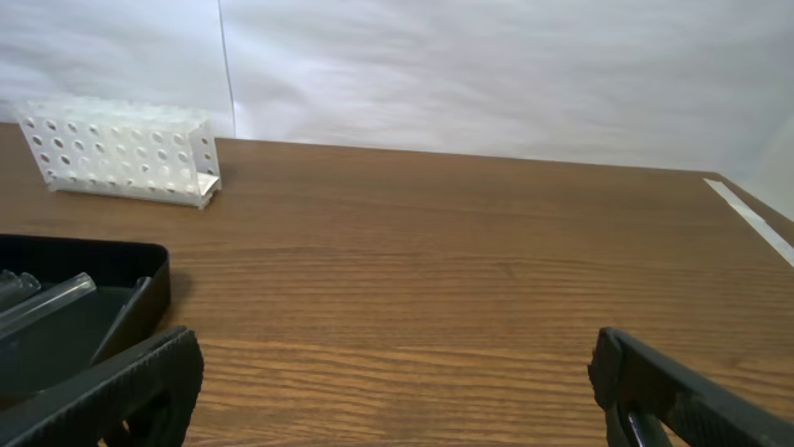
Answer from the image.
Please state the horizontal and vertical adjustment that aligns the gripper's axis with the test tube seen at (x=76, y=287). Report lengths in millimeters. 258 left, 121 down
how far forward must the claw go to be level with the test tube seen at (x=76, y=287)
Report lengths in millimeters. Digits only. 183
